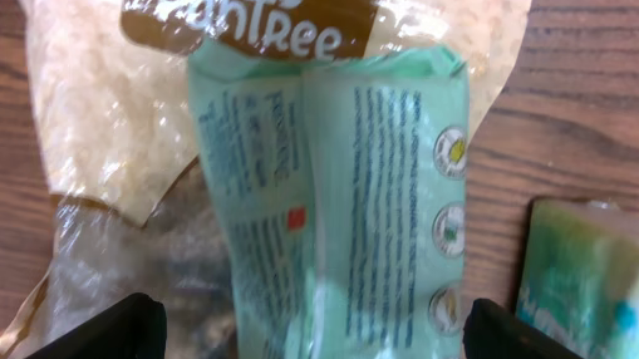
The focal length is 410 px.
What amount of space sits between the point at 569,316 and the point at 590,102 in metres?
0.066

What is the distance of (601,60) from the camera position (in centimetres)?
12.6

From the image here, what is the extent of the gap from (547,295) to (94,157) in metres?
0.152

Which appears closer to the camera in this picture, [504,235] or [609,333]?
[609,333]

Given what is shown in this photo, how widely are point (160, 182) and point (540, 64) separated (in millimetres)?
130

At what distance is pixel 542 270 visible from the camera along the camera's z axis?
0.126m

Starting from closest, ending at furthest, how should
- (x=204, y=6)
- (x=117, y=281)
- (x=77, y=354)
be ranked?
(x=77, y=354)
(x=204, y=6)
(x=117, y=281)

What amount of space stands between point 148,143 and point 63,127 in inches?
1.17

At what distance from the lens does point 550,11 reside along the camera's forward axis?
124 mm

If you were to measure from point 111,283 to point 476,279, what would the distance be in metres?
0.132

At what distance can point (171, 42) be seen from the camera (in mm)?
128

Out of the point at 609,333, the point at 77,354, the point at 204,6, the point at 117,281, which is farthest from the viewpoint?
the point at 117,281

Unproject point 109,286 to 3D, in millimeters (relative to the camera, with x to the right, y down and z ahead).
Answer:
(-77, 39, 148)

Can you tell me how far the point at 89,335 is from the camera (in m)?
0.071

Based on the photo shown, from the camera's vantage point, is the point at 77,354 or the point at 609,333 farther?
the point at 609,333

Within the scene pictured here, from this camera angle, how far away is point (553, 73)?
12.8 centimetres

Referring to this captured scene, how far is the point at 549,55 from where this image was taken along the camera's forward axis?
0.416 ft

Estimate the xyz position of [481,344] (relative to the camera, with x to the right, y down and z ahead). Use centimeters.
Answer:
(3.5, 3.6, 8.9)

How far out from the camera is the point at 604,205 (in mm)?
134

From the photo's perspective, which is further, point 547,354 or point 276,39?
point 276,39

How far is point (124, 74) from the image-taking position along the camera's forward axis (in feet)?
0.432

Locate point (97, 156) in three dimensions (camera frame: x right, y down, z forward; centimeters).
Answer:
(-7.6, -0.8, 13.7)
